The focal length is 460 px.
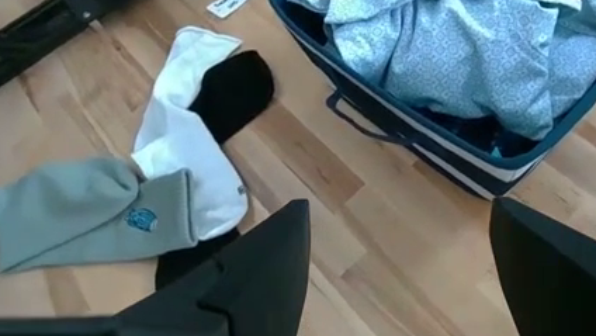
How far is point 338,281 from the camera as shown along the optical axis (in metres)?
0.417

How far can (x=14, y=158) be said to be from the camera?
0.593m

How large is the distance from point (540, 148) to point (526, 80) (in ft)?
0.264

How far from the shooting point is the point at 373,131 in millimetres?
470

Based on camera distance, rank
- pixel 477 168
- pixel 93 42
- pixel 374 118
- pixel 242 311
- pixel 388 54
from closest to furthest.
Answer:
pixel 242 311
pixel 477 168
pixel 388 54
pixel 374 118
pixel 93 42

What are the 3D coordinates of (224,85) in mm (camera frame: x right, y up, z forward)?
(-84, 97, 543)

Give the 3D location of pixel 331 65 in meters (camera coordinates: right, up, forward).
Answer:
(0.029, 0.088, 0.384)

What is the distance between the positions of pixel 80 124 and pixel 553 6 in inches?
21.04

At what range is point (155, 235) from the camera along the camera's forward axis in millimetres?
481

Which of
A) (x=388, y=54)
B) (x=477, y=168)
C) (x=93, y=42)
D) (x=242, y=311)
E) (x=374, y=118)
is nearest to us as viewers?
(x=242, y=311)

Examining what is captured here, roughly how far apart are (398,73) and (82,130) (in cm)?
40.0

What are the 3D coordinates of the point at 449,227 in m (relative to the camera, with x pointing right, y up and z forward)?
(0.139, -0.054, 0.408)

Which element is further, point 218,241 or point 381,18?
point 218,241

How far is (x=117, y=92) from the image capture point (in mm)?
597

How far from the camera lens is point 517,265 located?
0.281 feet

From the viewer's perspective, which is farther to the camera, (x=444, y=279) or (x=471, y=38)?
(x=444, y=279)

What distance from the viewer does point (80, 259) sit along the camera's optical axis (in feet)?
1.639

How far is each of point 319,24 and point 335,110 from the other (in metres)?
0.105

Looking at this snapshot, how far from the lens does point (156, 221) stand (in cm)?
48.8

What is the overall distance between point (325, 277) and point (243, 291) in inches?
14.45

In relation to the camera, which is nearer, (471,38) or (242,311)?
(242,311)

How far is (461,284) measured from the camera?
0.385 m

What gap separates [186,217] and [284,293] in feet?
1.323
